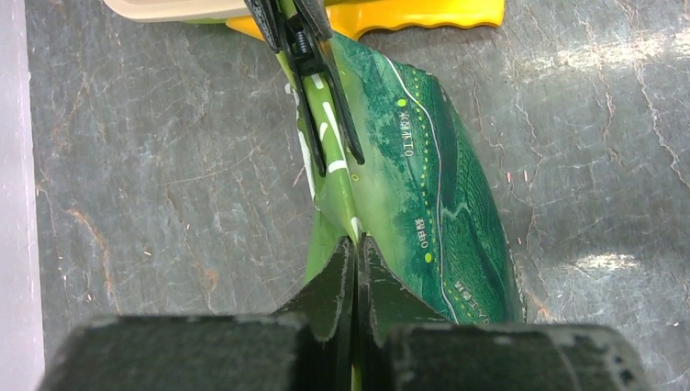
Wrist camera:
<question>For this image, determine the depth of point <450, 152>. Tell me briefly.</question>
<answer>Measured from the camera, point <450, 152> is 8.8 in away.</answer>
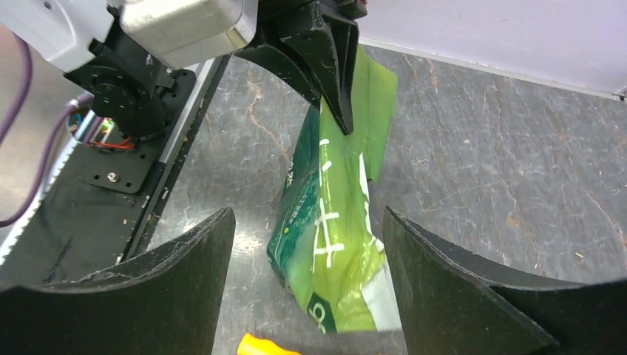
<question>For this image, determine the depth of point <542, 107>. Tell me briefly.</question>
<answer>Measured from the camera, point <542, 107> is 19.9 in away.</answer>
